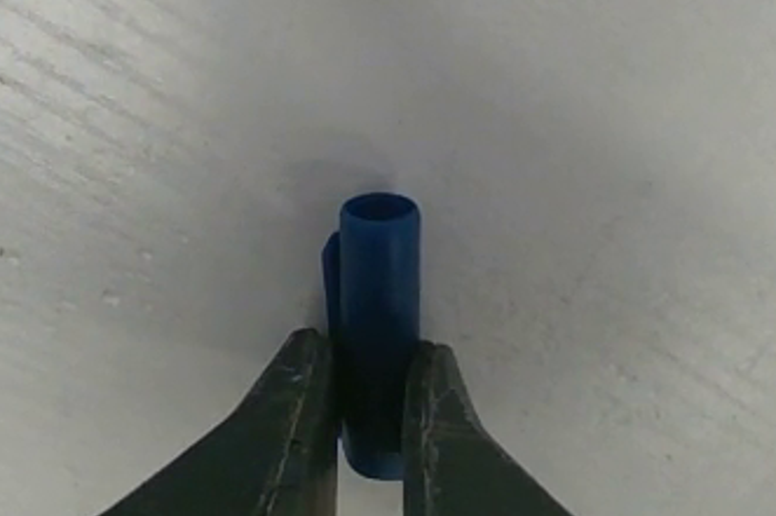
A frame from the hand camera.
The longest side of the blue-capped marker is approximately 1.7 in.
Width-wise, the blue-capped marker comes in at 0.5 in.
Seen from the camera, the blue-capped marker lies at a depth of 5.3 in.
